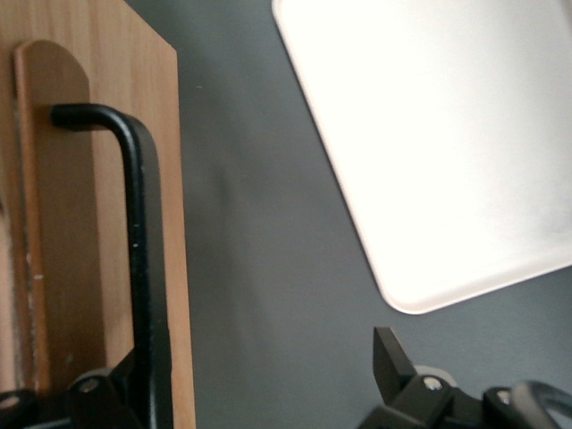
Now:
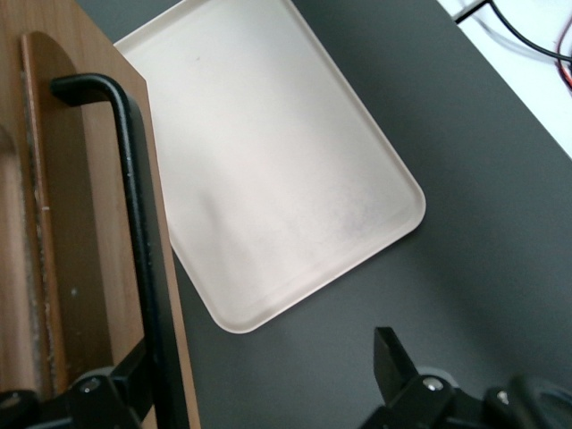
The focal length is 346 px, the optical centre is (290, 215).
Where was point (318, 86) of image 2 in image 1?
[551, 56]
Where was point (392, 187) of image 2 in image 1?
out of view
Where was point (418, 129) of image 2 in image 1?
out of view
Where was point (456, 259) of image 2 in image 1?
out of view
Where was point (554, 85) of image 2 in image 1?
out of view
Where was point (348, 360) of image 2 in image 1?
[511, 361]
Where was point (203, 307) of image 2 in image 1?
[369, 281]
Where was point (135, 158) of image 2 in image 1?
moved
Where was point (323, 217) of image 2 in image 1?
[520, 212]
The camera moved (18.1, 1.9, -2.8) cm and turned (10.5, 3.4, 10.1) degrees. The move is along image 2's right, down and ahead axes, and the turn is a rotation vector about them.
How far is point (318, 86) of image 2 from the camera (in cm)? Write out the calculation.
Same point in image 1: (551, 56)
Lens distortion: small
Without the rotation = (551, 56) rotated by (-10.5, -3.4, -10.1) degrees = (481, 96)
Shift in x = 481 - 318 = 163 px
Pixels from centre = 481 - 290 = 191 px
Depth = (focal length * move right - pixels from centre * move ahead) / shift = (346 * 18.1 - 191 * (-2.8)) / 163 = (6262.6 - (-534.8)) / 163 = 6797.4 / 163 = 41.7 cm
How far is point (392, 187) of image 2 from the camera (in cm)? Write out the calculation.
Same point in image 1: out of view, so can't triangulate
Depth by eye ~ 39.1 cm
